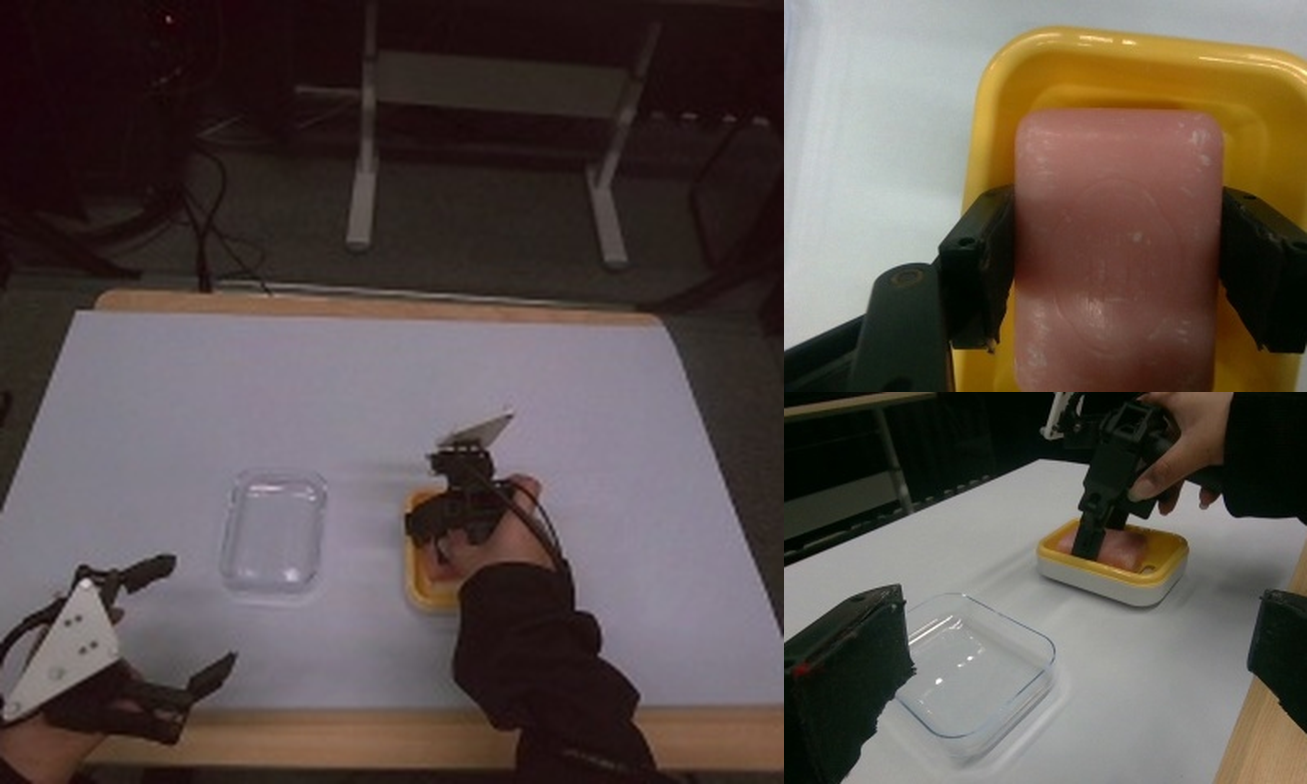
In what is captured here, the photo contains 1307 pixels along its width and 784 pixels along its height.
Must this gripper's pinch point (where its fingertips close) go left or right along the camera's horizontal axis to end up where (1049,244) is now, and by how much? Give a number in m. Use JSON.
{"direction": "left", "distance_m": 0.019}

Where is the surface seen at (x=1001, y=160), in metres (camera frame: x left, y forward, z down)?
(0.011, 0.095, -0.009)

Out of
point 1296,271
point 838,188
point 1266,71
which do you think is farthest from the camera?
point 838,188

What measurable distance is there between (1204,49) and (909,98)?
0.346ft

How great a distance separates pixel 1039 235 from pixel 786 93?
132 millimetres

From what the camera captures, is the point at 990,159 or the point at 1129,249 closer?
the point at 1129,249

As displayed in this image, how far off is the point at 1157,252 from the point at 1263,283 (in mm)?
21

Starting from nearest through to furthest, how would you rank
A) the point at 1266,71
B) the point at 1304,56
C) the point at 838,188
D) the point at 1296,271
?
1. the point at 1296,271
2. the point at 1266,71
3. the point at 1304,56
4. the point at 838,188

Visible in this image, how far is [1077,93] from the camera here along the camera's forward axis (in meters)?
0.108

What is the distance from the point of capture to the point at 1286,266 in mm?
61

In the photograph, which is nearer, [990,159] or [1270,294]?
[1270,294]

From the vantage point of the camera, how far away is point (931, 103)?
0.137 m

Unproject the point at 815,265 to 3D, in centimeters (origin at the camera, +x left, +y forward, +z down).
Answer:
(9.1, 15.0, 2.8)

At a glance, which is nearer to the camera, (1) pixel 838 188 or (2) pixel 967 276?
(2) pixel 967 276

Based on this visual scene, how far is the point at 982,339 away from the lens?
7.1 centimetres

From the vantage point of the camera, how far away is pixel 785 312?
154mm

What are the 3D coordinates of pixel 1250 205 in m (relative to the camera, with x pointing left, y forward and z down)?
(-0.046, 0.076, 0.002)

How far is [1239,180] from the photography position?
0.106 meters

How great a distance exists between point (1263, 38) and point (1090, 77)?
0.065 metres

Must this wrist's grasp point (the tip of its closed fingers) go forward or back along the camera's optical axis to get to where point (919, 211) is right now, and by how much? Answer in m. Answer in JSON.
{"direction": "forward", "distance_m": 0.030}

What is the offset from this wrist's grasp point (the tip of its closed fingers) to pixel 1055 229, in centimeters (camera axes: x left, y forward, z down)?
(1.7, -3.5, 0.1)

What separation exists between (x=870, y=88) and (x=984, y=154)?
0.240 ft

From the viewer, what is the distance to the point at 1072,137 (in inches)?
2.96

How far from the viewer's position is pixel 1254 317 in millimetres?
68

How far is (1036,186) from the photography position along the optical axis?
0.253ft

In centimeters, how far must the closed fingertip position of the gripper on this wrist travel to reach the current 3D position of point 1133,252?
3.9

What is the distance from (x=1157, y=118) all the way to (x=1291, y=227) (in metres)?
0.035
